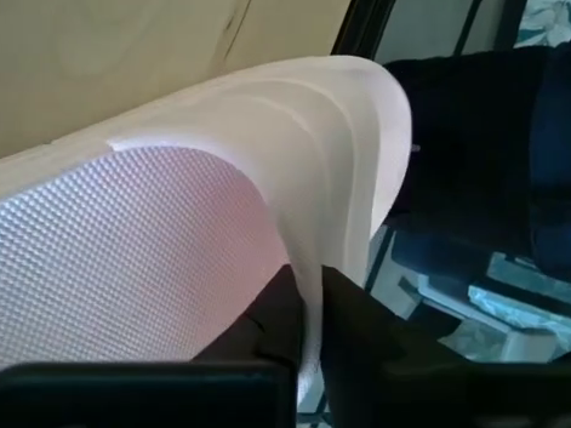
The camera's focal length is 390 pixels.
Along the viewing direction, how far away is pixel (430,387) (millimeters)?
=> Around 43 mm
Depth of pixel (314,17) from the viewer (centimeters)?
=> Around 15.0 cm
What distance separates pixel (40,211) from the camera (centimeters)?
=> Around 9.7 cm
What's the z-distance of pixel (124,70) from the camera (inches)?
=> Around 4.3 in
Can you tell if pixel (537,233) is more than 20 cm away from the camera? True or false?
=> True
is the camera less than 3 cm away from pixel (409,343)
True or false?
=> False
